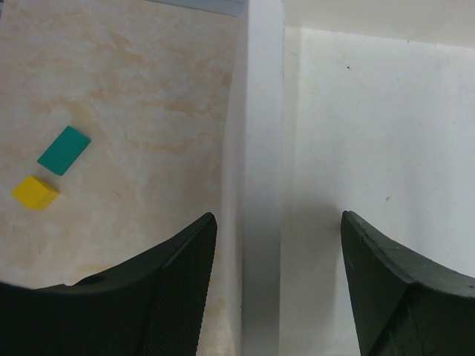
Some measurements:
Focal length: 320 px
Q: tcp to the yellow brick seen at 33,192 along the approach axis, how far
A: Roughly 11.3 centimeters ahead of the tips.
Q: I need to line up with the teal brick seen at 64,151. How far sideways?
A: It comes to 23.2 centimeters to the left.
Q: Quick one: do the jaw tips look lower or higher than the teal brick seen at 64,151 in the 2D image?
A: The jaw tips are lower in the 2D image.
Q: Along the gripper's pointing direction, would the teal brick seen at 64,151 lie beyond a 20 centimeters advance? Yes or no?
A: no
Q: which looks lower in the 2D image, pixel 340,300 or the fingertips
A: In the 2D image, pixel 340,300 appears lower than the fingertips.
